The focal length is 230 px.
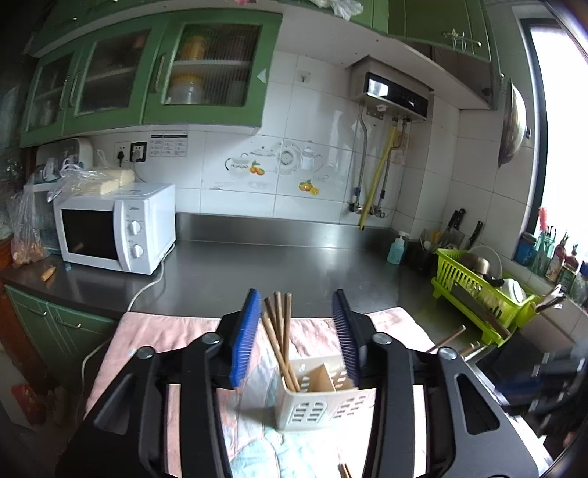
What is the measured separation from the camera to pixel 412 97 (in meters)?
0.76

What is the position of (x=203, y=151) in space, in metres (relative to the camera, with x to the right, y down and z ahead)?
(-0.391, -0.362, 0.845)

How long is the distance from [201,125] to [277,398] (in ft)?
2.30

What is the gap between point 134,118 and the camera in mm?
469

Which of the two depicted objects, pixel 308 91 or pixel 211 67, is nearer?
pixel 211 67

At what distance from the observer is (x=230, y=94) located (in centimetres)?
58.2

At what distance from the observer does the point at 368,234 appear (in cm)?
115.2

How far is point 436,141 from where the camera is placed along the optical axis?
89.7 centimetres

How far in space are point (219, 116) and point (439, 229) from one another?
1.18m

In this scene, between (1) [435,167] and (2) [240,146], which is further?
(1) [435,167]

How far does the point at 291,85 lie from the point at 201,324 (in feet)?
3.13

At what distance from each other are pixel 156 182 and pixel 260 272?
1.982 feet

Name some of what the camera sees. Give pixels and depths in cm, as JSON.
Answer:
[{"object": "white utensil caddy", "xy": [316, 408], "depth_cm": 23.6}, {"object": "pink towel", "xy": [154, 331], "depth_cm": 40.8}, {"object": "dark table", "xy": [287, 265], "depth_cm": 87.1}]

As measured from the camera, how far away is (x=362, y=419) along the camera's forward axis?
290 millimetres

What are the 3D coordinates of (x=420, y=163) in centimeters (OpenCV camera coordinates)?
(61.7, -36.7, 96.2)

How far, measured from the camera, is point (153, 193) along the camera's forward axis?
0.59m

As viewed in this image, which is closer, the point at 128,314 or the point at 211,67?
the point at 128,314

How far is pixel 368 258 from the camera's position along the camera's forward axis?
1072mm
